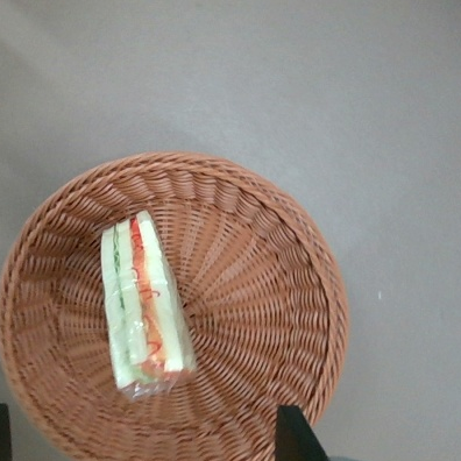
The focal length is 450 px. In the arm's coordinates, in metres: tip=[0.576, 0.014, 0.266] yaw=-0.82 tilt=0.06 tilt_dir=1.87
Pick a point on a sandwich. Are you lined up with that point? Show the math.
Sandwich: at (141, 307)
Going straight down, the gripper lands at: (174, 305)
Offset right in the picture: about -0.023 m
Offset up in the picture: about 0.000 m
Picture right, in the arm's axes = (cos(yaw), sin(yaw)) = (cos(-0.82), sin(-0.82)) = (0.682, -0.731)
Picture up, in the arm's axes = (-sin(yaw), cos(yaw)) = (0.731, 0.682)
Move = offset right * picture right + offset up * picture up = -0.023 * (0.682, -0.731) + 0.000 * (0.731, 0.682) = (-0.016, 0.017) m
New position = tip + move = (0.576, 0.014) + (-0.016, 0.017) = (0.560, 0.031) m
Length of the move = sqrt((-0.016)^2 + 0.017^2) = 0.023 m
Lined up (within 0.02 m)? 0.023 >= 0.02, so no
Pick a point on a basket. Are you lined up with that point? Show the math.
Basket: at (270, 331)
Going straight down, the gripper lands at: (174, 305)
Offset right in the picture: about 0.083 m
Offset up in the picture: about -0.042 m
Picture right, in the arm's axes = (cos(yaw), sin(yaw)) = (cos(-0.82), sin(-0.82)) = (0.682, -0.731)
Picture up, in the arm's axes = (-sin(yaw), cos(yaw)) = (0.731, 0.682)
Move = offset right * picture right + offset up * picture up = 0.083 * (0.682, -0.731) + (-0.042) * (0.731, 0.682) = (0.026, -0.089) m
New position = tip + move = (0.576, 0.014) + (0.026, -0.089) = (0.602, -0.075) m
Length of the move = sqrt(0.026^2 + (-0.089)^2) = 0.093 m
Lined up (within 0.02 m)? 0.093 >= 0.02, so no
